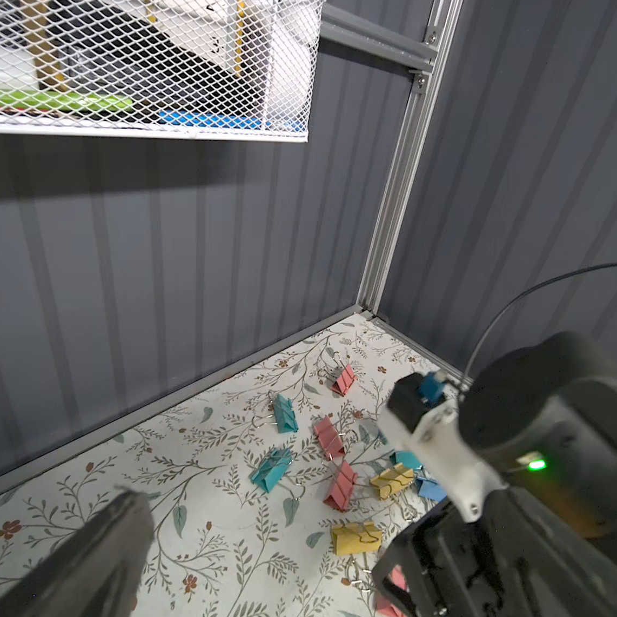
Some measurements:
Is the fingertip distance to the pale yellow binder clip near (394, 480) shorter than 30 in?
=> yes
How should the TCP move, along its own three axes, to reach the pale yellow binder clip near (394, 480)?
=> The fingertips will meet the pale yellow binder clip near (394, 480) after a gripper-frame move of 4 in right, 12 in down and 9 in forward.
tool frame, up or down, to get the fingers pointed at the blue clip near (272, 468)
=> To aim directly at the blue clip near (272, 468), the end effector must shift, in its own frame, down.
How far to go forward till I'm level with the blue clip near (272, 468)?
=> The along-axis distance from the fingertips to the blue clip near (272, 468) works out to 9 in.
